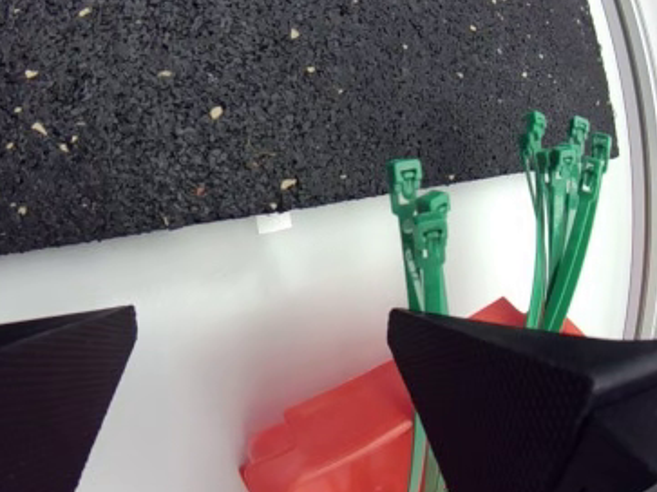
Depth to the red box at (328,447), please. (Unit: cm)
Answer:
Close to 11.6 cm.
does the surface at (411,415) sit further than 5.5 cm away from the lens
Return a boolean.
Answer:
True
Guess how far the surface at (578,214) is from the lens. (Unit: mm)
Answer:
Looks like 133 mm.
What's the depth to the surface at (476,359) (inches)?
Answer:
The surface at (476,359) sits about 2.7 in away.
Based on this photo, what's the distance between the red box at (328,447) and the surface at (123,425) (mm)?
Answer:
It's about 92 mm.
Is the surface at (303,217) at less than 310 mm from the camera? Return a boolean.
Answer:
True
